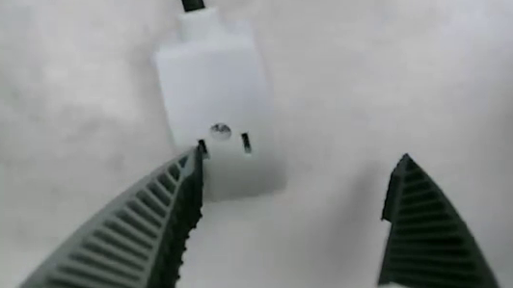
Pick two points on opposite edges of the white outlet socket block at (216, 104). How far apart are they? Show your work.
Physical size ≈ 3.1 cm
Endpoints: (167, 115), (269, 93)
Size in pixels = √((269 − 167)² + (115 − 93)²) = 104 px
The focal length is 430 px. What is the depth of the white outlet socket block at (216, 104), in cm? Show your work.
Distance = focal length × physical size / size in pixels = 430 × 3.1 / 104 = 12.8 cm
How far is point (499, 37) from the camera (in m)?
0.125
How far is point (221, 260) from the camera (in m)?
0.161
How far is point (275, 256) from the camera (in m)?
0.160
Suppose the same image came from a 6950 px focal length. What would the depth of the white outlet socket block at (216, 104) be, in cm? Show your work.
Distance = focal length × physical size / size in pixels = 6950 × 3.1 / 104 = 207.2 cm
